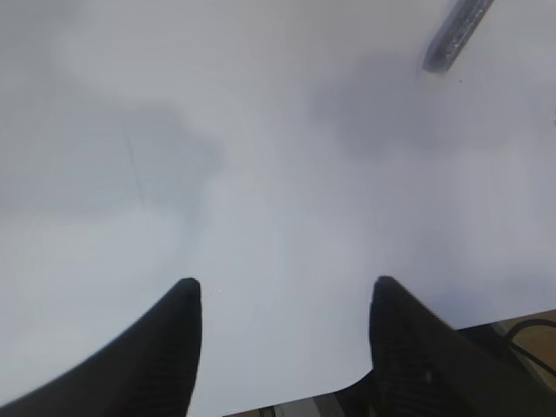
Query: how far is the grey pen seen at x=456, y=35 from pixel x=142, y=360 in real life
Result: 10.8 in
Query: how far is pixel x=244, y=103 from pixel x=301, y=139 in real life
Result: 1.7 in
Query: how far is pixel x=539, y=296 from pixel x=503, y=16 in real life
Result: 7.6 in
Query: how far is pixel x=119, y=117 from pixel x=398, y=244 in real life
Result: 7.7 in
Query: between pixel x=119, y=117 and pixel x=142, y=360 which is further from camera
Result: pixel x=119, y=117
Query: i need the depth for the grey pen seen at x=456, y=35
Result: 10.9 in
